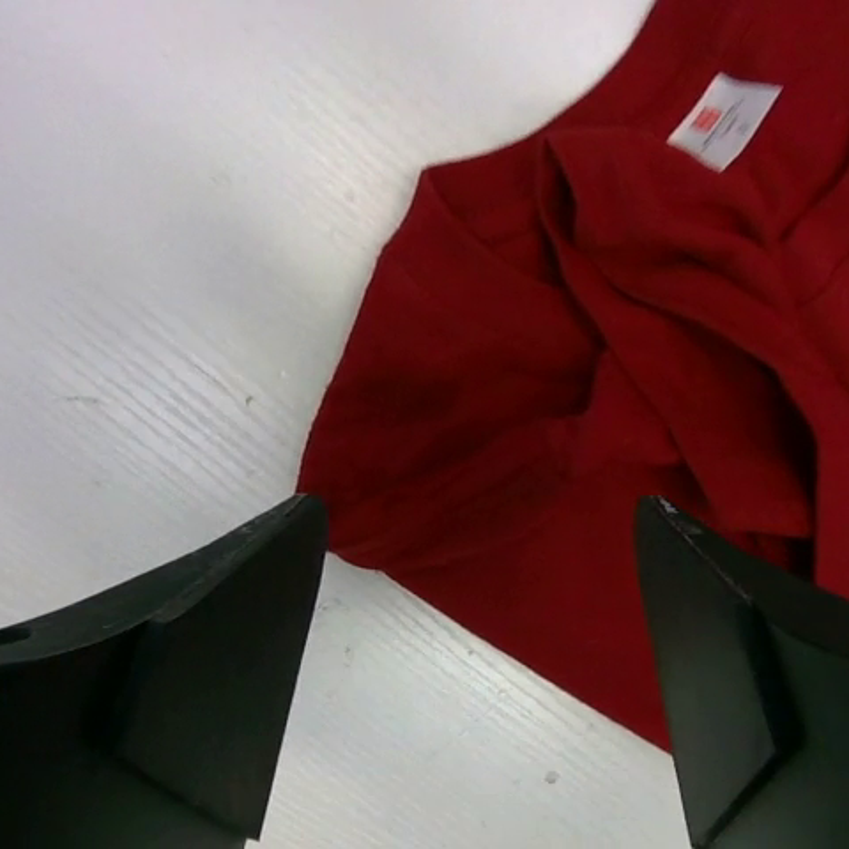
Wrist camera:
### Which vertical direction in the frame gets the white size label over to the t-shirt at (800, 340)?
down

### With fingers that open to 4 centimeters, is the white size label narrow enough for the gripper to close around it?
yep

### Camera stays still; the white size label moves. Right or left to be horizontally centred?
left

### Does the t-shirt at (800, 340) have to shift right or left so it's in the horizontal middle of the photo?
left

